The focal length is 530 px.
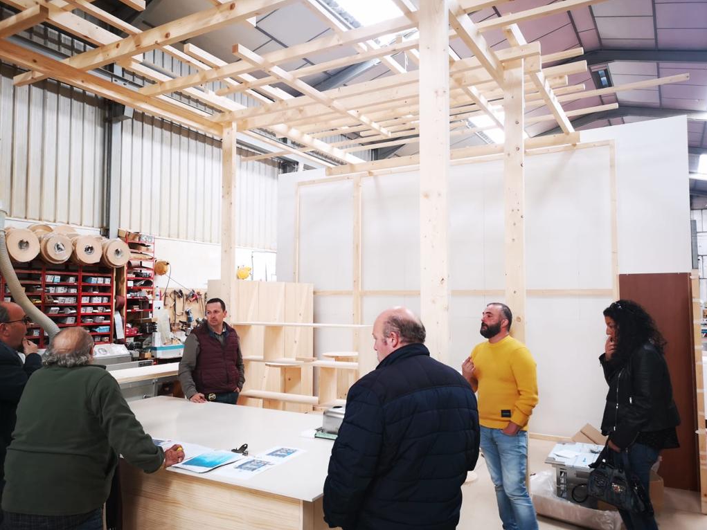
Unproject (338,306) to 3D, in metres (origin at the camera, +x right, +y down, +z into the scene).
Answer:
(-0.24, 0.66, 8.30)

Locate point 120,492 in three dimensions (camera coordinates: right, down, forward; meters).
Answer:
(-1.34, 1.30, 3.03)

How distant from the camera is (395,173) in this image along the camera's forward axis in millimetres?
7914

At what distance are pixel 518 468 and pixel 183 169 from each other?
31.1 ft

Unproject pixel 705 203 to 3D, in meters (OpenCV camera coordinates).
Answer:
(12.59, -2.22, 18.90)

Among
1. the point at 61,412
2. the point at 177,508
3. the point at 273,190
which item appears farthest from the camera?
the point at 273,190

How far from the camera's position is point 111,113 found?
9464 millimetres

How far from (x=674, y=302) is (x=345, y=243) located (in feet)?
14.9

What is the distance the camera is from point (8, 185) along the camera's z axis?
8.03 m

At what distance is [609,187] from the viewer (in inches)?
252

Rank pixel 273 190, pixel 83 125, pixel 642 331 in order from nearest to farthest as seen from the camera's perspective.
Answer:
pixel 642 331 → pixel 83 125 → pixel 273 190

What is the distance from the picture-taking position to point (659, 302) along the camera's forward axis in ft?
18.1

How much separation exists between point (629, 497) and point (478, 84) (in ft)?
12.0

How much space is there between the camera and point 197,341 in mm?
4708

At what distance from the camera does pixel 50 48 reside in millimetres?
8370

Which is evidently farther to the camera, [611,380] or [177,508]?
[611,380]

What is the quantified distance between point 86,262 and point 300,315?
11.0 ft

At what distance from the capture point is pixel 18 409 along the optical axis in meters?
2.55

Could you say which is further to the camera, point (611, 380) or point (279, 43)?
point (279, 43)

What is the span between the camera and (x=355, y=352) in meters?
7.46

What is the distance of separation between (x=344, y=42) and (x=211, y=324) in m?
2.65

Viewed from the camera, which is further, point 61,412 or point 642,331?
point 642,331

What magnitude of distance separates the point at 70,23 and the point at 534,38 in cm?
858
